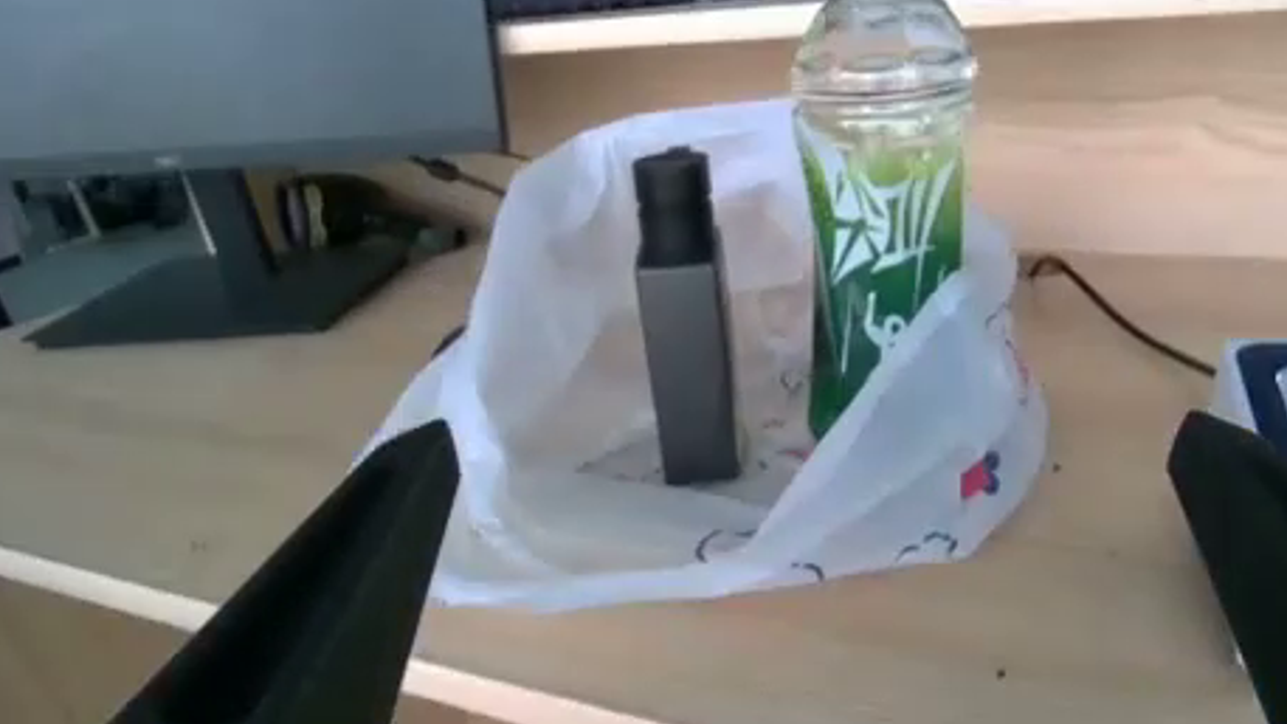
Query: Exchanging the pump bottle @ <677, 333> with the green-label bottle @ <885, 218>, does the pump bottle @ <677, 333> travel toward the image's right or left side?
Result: Right
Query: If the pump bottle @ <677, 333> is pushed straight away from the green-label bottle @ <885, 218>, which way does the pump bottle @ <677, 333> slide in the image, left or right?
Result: Left
